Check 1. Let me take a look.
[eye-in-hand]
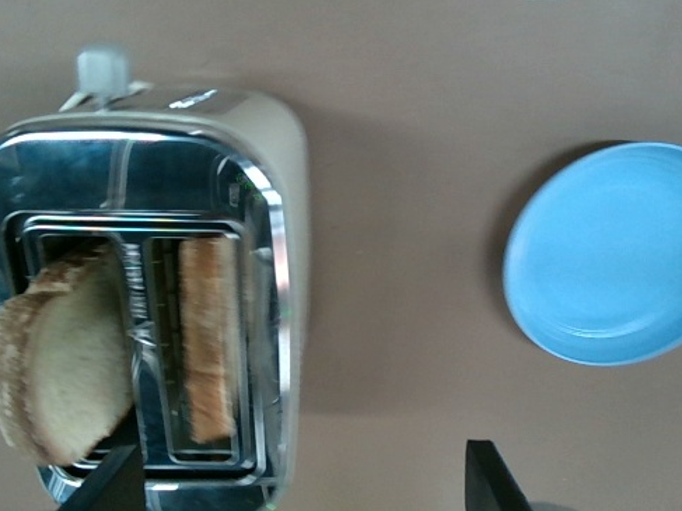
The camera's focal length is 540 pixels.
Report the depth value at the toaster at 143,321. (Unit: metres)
0.279
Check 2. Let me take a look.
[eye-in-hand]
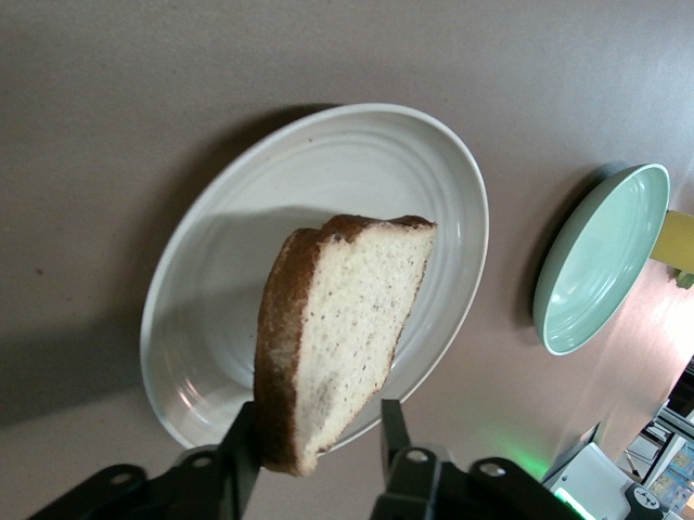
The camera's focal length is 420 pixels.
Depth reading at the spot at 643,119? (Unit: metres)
0.373
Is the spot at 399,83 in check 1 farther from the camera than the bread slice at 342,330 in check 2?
yes
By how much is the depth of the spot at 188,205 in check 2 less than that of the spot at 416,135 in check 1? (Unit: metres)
0.253
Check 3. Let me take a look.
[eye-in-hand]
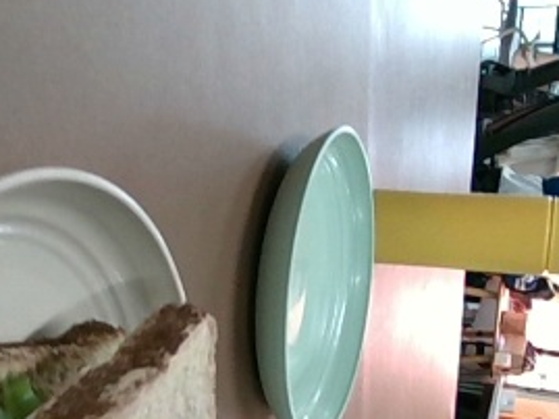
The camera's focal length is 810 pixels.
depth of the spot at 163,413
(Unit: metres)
0.203
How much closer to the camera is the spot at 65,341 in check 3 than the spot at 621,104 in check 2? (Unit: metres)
0.094
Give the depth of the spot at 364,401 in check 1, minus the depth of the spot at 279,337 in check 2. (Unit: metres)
0.392
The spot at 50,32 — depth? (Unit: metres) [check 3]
0.259
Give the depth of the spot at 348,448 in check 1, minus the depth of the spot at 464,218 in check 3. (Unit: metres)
-0.121
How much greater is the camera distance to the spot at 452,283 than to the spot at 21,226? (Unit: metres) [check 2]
0.137
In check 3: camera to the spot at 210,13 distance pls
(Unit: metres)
0.377
